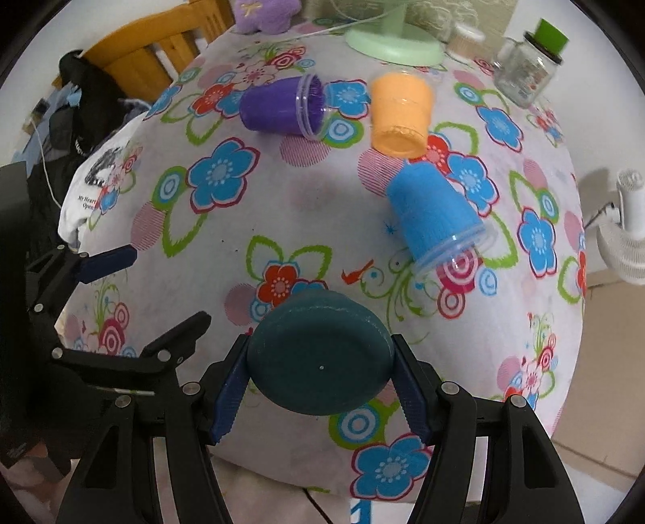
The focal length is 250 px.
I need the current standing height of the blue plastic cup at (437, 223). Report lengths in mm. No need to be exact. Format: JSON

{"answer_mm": 71}

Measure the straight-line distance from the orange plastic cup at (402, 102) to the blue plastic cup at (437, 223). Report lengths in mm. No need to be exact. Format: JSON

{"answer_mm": 125}

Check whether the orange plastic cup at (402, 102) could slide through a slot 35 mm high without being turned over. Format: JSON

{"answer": false}

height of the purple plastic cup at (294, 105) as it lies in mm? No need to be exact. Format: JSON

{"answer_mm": 71}

